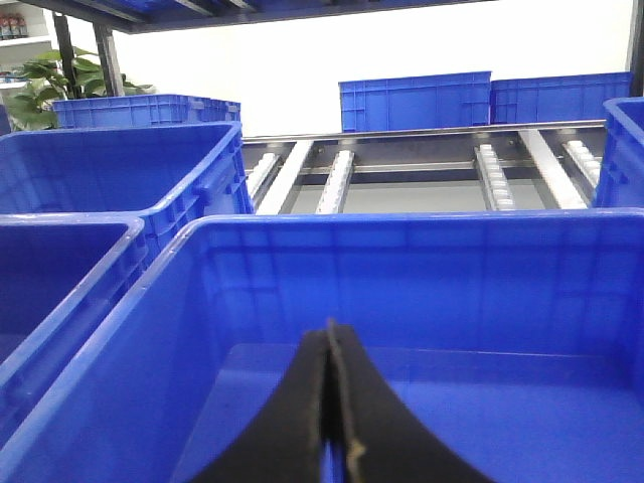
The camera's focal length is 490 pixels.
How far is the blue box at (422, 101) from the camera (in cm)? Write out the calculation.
Physical span ≈ 42.2 cm
Edges: (341, 108), (488, 97)
Apparent span = √((488 − 341)² + (108 − 97)²) = 147 px
Depth = focal length × physical span ÷ apparent span = 490 × 42.2 ÷ 147 = 140.7 cm
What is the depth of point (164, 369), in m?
0.42
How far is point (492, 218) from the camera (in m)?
0.44
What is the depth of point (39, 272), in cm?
55.6
